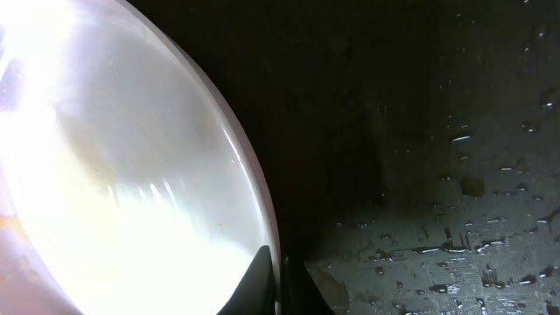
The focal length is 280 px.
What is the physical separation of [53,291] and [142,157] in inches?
4.20

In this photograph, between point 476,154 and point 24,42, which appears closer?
point 476,154

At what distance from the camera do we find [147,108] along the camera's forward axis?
0.10 meters

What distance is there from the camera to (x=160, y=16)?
0.308 feet

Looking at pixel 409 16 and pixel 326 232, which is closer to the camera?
pixel 409 16

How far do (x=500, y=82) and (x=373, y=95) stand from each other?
0.093 ft

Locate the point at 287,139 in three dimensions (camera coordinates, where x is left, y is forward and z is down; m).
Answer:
(-0.003, 0.088, -0.005)

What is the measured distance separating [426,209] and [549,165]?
2.9 centimetres

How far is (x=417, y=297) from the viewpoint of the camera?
87 millimetres

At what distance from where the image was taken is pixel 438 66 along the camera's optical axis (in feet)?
0.23

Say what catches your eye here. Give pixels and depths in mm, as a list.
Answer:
- wet tray floor [437, 245]: 80 mm

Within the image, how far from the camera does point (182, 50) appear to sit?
0.307 feet

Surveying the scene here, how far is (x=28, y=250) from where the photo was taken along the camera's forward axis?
5.89 inches

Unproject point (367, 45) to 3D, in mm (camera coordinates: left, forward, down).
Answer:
(-24, 74, -29)

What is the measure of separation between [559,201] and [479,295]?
1.28 inches

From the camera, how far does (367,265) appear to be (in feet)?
0.29

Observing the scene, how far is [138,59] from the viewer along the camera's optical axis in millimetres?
99

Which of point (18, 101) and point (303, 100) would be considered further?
point (18, 101)
